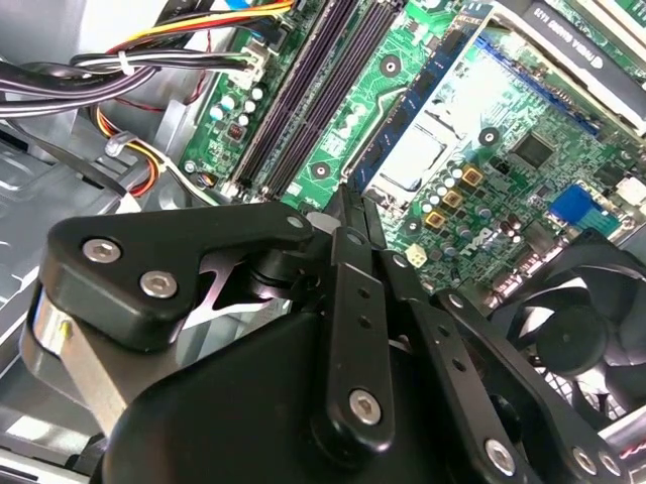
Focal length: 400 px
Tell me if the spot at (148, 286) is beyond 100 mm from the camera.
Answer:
No
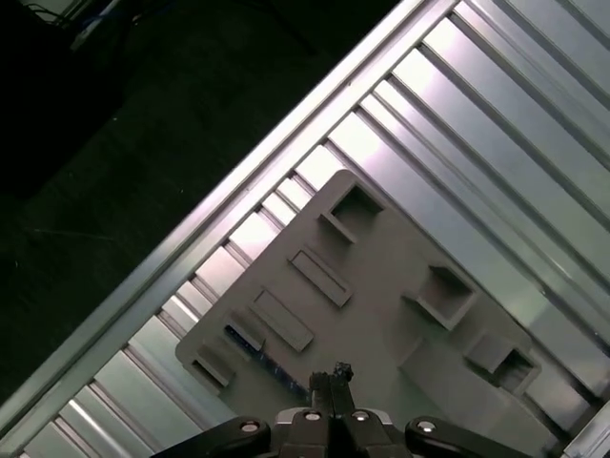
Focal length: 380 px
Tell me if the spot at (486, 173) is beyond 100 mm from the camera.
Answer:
Yes
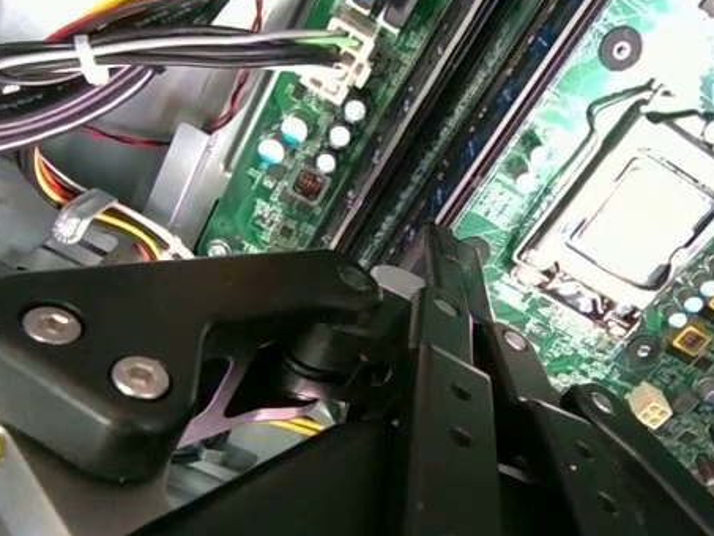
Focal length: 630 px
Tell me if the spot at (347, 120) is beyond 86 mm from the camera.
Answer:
Yes
